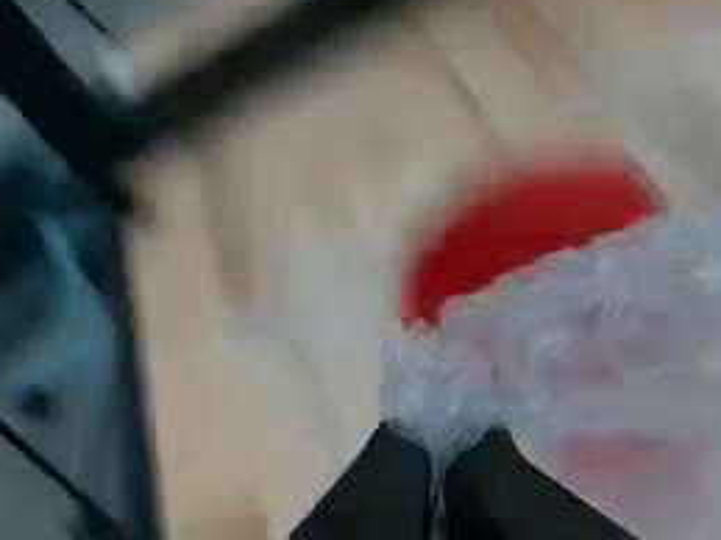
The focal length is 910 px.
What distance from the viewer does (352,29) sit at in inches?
25.80

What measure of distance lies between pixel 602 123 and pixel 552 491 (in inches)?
16.62

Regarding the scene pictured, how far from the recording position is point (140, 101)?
0.65 m

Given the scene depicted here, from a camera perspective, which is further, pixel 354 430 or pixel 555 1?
pixel 555 1

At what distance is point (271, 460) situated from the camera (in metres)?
0.42

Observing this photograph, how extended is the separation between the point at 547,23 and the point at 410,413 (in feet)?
1.63

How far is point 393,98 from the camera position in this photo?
22.67 inches

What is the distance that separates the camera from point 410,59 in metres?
0.60

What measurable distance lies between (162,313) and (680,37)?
332 millimetres

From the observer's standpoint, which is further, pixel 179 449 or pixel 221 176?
pixel 221 176

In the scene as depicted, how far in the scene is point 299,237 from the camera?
528mm

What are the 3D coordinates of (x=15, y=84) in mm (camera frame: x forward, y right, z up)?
(532, -202, 108)

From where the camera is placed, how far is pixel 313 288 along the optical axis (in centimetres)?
49.2

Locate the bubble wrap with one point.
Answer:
(438,396)

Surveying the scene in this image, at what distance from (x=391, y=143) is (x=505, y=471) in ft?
1.54

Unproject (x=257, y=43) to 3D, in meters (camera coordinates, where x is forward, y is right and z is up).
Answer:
(0.650, -0.073, 0.161)

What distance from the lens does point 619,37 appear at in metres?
0.52

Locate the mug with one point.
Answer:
(538, 224)
